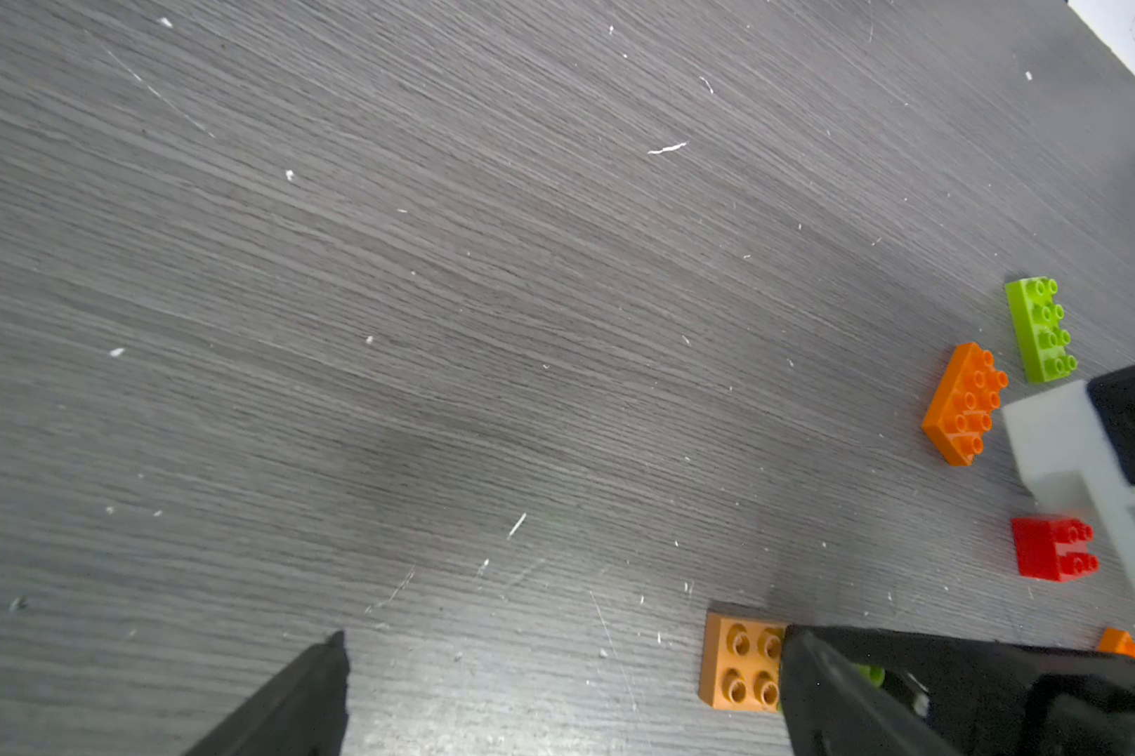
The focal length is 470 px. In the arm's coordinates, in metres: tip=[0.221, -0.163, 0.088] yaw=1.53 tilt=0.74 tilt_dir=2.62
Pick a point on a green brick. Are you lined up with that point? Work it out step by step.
Green brick: at (1034, 308)
Going straight down, the gripper lands at: (470, 597)
Offset right in the picture ≈ 0.360 m
Offset up in the picture ≈ 0.144 m
Picture right, in the arm's axes = (cos(yaw), sin(yaw)) = (cos(1.53), sin(1.53)) = (0.041, 0.999)
Picture up, in the arm's axes = (-sin(yaw), cos(yaw)) = (-0.999, 0.041)
Move = offset right · picture right + offset up · picture up = 0.360 · (0.041, 0.999) + 0.144 · (-0.999, 0.041) = (-0.129, 0.366) m
Target = tip + move = (0.221, -0.163) + (-0.129, 0.366) = (0.092, 0.203) m
Distance to move = √((-0.129)² + 0.366²) = 0.388 m
Lined up (within 0.02 m)? 0.388 ≥ 0.02, so no
